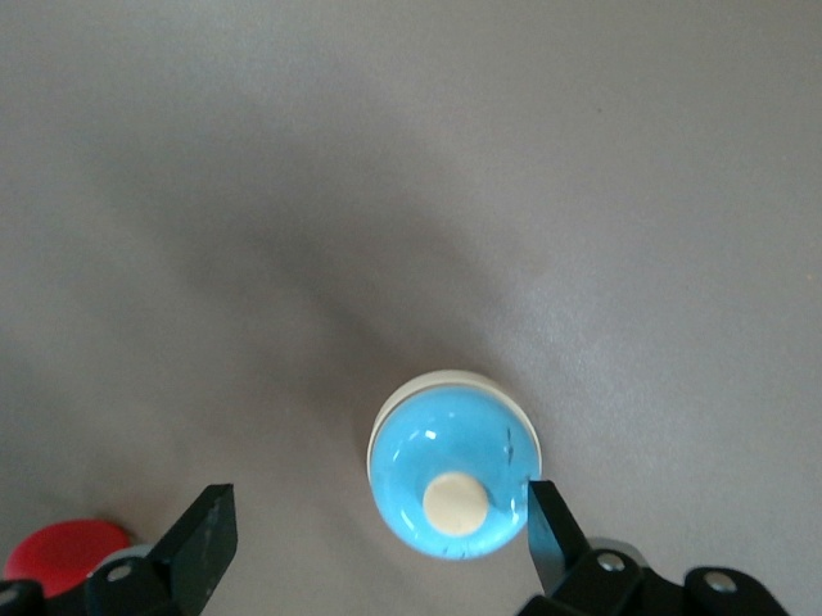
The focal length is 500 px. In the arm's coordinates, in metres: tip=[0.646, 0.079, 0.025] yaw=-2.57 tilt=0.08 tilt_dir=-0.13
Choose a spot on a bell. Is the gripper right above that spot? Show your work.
Bell: at (454, 463)
Going straight down, the gripper lands at: (381, 490)
Gap right in the picture: about 0.024 m
Gap up in the picture: about 0.012 m
Picture right, in the arm's axes = (cos(yaw), sin(yaw)) = (cos(-2.57), sin(-2.57)) = (-0.841, -0.541)
Picture up, in the arm's axes = (-sin(yaw), cos(yaw)) = (0.541, -0.841)
Move = gap right * picture right + gap up * picture up = 0.024 * (-0.841, -0.541) + 0.012 * (0.541, -0.841) = (-0.014, -0.023) m
Target = tip + move = (0.646, 0.079) + (-0.014, -0.023) = (0.632, 0.056) m
Length of the move = sqrt((-0.014)^2 + (-0.023)^2) = 0.027 m
Lined up (within 0.02 m)? 0.027 >= 0.02, so no
